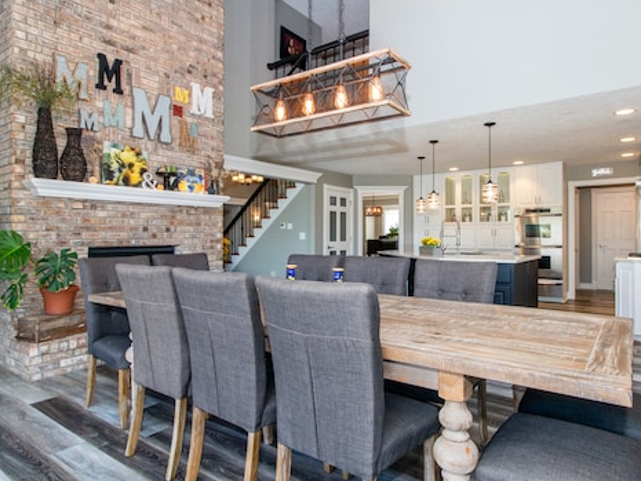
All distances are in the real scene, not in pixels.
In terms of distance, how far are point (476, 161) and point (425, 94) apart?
3041 mm

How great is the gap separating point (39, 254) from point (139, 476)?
101 inches

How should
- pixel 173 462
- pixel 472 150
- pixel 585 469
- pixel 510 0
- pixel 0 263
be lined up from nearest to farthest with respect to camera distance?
pixel 585 469, pixel 173 462, pixel 0 263, pixel 510 0, pixel 472 150

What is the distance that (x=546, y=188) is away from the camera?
7399 mm

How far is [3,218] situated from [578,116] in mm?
5548

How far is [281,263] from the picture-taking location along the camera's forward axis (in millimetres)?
7848

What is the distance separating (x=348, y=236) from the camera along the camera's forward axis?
8.66 meters

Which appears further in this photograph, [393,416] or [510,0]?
[510,0]

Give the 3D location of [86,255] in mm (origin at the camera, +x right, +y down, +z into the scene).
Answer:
(-2194, 140, 4098)

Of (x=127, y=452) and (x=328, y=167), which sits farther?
(x=328, y=167)

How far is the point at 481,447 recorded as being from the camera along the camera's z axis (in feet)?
7.37

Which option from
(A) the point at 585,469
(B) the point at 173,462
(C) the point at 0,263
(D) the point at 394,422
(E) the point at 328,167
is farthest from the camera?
(E) the point at 328,167

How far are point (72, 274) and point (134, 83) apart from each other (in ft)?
6.93

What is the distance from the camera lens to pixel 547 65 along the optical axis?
3972 mm

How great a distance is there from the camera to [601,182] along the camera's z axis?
24.3ft

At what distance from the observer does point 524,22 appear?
409 centimetres

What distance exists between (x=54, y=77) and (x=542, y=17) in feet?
14.8

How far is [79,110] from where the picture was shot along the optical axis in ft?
13.2

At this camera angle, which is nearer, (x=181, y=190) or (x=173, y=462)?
(x=173, y=462)

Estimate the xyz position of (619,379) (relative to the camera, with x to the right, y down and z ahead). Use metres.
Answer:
(0.77, 0.36, 1.10)

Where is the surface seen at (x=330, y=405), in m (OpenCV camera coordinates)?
(0.03, 0.53, 1.39)

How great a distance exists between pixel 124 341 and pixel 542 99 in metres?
4.02

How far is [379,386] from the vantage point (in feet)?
4.38
